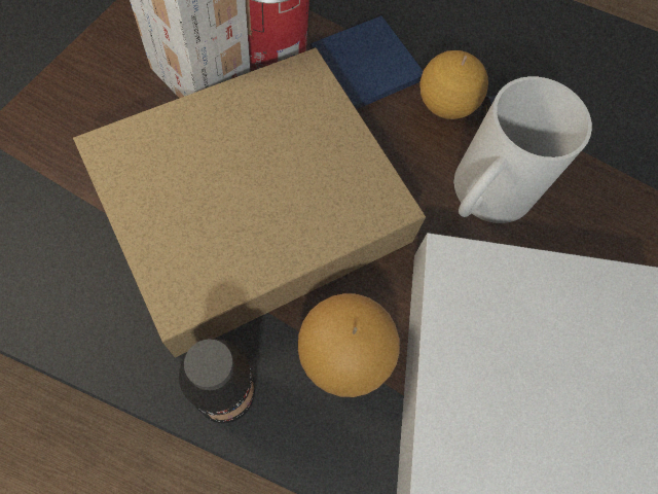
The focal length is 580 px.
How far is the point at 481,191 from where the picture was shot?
469 millimetres

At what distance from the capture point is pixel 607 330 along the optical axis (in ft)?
1.52

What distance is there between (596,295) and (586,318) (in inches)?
0.90

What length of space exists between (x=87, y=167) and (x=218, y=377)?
0.23 meters

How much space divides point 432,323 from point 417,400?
0.06 m

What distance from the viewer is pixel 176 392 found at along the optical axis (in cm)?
47.1

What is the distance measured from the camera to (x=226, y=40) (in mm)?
504

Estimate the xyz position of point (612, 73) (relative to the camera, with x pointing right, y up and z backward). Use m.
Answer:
(0.312, 0.191, -0.638)

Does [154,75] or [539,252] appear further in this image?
[154,75]

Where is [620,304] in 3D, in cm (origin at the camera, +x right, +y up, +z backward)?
(23.8, -4.7, -47.3)

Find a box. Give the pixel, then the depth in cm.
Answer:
(247, 197), 48.2 cm

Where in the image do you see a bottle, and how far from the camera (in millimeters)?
(217,380), 360 millimeters

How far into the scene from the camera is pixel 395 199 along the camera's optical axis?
1.615ft

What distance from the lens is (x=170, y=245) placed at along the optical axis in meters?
0.46

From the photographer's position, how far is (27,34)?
0.60m

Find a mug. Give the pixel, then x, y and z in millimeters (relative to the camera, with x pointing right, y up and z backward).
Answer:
(534,129), at (189, 108, -533)

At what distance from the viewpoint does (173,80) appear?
56.0cm

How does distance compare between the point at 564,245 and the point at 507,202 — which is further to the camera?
the point at 564,245

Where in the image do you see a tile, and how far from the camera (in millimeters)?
(369, 62), 607 millimeters

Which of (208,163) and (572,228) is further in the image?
(572,228)

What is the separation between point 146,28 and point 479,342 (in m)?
0.40
